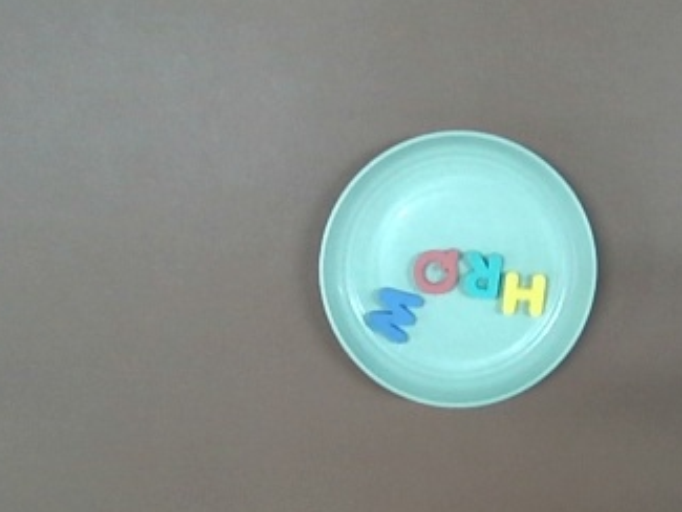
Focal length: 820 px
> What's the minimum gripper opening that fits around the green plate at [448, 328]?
19.9 centimeters
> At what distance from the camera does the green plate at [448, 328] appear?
61.7 centimeters
